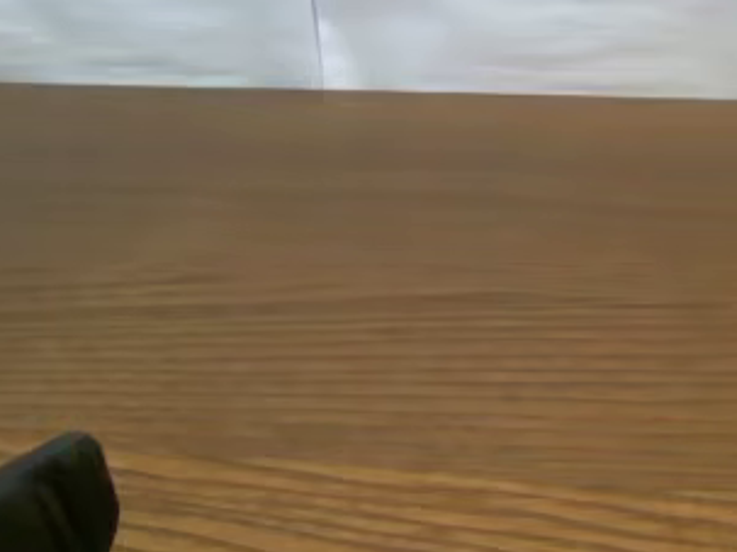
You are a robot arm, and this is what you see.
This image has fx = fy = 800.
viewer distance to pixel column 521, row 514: 0.298m.
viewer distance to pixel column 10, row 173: 0.592m.
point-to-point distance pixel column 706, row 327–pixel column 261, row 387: 0.213m.
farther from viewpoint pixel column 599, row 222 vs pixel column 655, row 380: Pixel column 599, row 222.
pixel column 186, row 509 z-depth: 0.324m.
